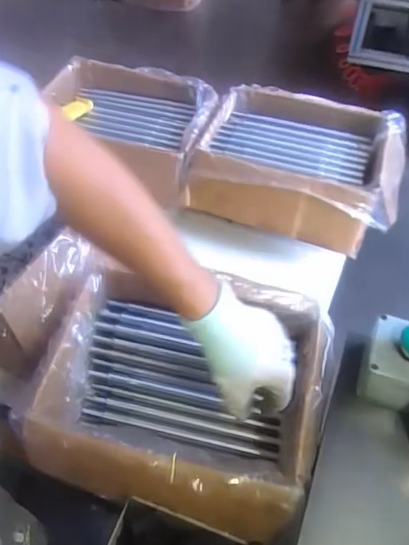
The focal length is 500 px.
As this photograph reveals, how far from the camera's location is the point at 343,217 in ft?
2.374

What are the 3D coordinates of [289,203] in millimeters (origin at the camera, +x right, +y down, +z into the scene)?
(126, -101, 740)

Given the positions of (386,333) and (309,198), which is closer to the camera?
(386,333)

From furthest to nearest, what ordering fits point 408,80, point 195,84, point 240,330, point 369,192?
point 408,80 → point 195,84 → point 369,192 → point 240,330

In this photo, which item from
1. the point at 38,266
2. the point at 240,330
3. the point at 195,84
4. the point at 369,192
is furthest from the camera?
the point at 195,84

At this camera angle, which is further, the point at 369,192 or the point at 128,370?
the point at 369,192

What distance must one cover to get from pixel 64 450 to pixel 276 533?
21.9 centimetres

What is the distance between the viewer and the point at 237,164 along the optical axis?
2.465 ft

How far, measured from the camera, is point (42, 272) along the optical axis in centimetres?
57.0

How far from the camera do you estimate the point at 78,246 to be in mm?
603

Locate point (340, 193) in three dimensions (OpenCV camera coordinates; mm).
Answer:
(197, -114, 725)

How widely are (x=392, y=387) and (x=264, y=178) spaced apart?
367mm

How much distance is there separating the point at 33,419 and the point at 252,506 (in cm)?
22.8

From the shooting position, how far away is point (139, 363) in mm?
613

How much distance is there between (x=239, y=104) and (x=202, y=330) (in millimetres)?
604

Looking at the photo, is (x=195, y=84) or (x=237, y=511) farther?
(x=195, y=84)

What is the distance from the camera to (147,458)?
47.6 cm

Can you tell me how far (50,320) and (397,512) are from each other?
0.419m

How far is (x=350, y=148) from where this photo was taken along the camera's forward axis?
2.775 feet

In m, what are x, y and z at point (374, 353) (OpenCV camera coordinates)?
(0.172, 0.082, 0.504)

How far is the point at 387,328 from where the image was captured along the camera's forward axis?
0.520m

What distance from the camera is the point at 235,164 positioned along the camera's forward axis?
75.3 centimetres

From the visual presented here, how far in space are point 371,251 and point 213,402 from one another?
1.408m
